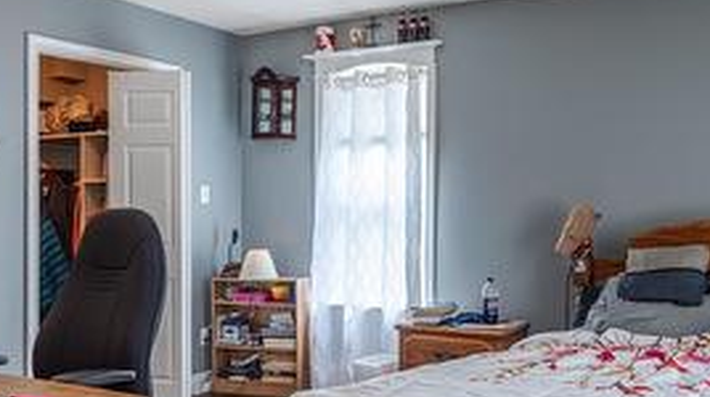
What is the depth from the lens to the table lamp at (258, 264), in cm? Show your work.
Opposite edges: (238, 273), (278, 273)
Actual size across the view ~ 26.5 cm
Size in pixels = 278 - 238 = 40 px
Focal length ~ 780 px
Depth = focal length * actual size / size in pixels = 780 * 26.5 / 40 = 516.8 cm
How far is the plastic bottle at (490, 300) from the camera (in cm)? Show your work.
Opposite edges: (490, 277), (490, 323)
Actual size across the view ~ 26.9 cm
Size in pixels = 323 - 277 = 46 px
Depth = focal length * actual size / size in pixels = 780 * 26.9 / 46 = 456.1 cm
